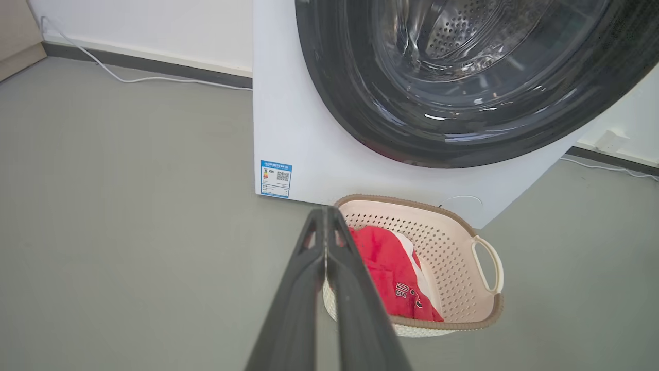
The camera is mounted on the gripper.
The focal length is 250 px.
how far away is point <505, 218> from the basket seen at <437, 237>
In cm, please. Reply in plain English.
The estimated distance from point <505, 218> to the basket seen at <437, 237> is 34.0cm.
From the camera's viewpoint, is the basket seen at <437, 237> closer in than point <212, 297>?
No.
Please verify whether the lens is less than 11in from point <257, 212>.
No.
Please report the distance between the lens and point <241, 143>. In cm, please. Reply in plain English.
Point <241, 143> has a depth from the camera of 72.8cm.
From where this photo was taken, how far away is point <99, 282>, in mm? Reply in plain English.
From the lens, point <99, 282> is about 432mm away.
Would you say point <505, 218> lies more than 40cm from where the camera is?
Yes.
